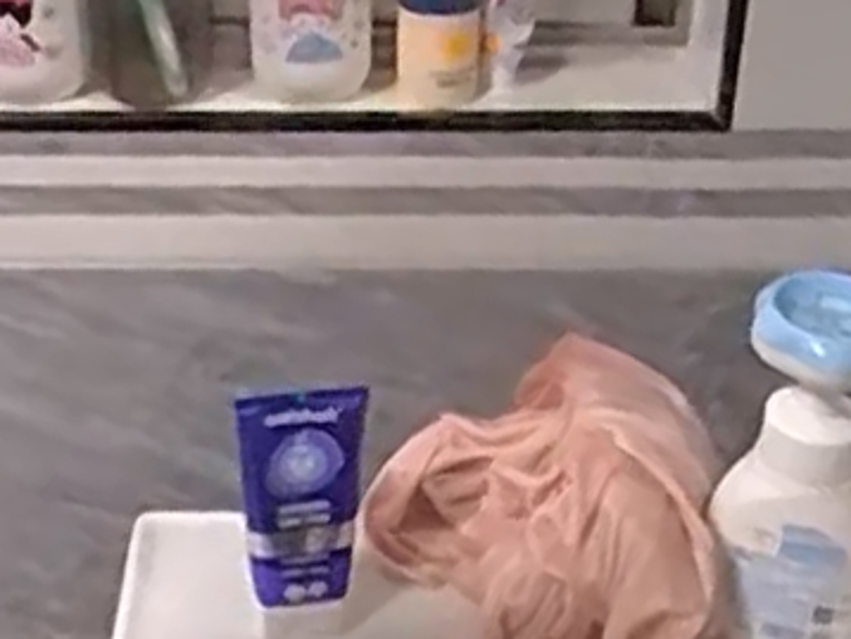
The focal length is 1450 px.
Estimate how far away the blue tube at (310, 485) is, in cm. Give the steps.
Opposite edges: (300, 389), (318, 605)
Actual size ≈ 10.1 cm
Size in pixels = √((318 - 300)² + (605 - 389)²) = 217 px
Depth = focal length × actual size / size in pixels = 1450 × 10.1 / 217 = 67.5 cm
